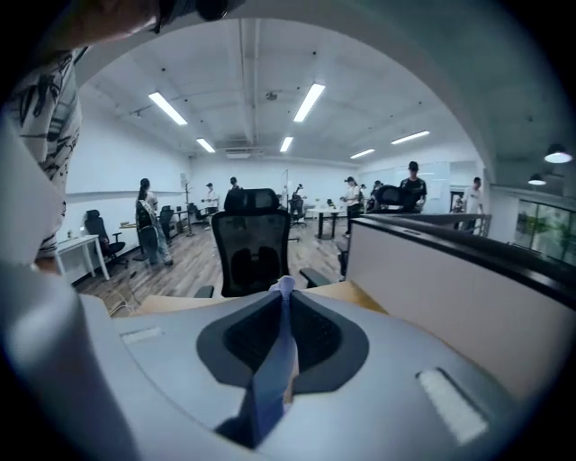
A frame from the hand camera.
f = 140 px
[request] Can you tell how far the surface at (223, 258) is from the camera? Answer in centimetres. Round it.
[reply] 77 cm
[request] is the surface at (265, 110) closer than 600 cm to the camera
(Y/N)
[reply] Y
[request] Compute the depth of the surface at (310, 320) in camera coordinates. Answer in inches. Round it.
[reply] 3 in
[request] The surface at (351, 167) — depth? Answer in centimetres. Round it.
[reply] 555 cm
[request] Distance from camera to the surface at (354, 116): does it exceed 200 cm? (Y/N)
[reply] Y
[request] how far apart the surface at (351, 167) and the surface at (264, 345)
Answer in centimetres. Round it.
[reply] 676 cm
